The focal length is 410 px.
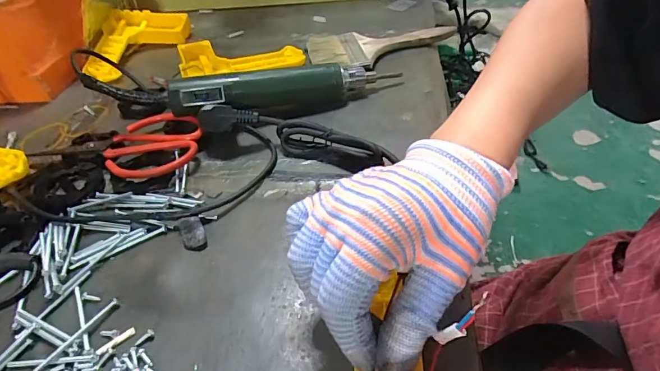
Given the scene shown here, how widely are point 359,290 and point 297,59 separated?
0.402m

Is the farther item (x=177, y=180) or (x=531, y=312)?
(x=177, y=180)

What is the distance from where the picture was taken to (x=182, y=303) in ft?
0.994

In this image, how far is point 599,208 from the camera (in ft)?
4.043

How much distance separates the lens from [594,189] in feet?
4.366

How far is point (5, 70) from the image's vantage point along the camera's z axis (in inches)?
20.17

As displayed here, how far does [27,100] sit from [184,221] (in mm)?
361

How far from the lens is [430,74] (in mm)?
487

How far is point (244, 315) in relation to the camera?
289mm

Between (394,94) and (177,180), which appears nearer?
(177,180)

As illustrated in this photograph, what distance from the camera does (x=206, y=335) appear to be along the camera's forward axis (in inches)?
11.03

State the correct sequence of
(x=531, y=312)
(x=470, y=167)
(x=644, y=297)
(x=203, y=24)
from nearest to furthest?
1. (x=470, y=167)
2. (x=644, y=297)
3. (x=531, y=312)
4. (x=203, y=24)

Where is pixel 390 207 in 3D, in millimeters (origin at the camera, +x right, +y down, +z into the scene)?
(27, 10, 183)

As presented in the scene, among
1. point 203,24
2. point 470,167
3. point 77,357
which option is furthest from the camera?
point 203,24

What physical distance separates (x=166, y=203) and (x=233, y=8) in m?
0.455

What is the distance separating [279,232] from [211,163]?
0.407ft

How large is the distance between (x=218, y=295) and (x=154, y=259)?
7.2cm

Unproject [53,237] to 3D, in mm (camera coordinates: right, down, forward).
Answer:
(-235, 44, 349)

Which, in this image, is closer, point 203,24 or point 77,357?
point 77,357

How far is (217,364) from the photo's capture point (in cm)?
26.5

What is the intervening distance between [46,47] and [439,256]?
57.0 cm

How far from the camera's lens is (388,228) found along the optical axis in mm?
178

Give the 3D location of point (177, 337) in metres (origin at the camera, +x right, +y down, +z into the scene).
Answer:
(-0.105, 0.104, 0.282)
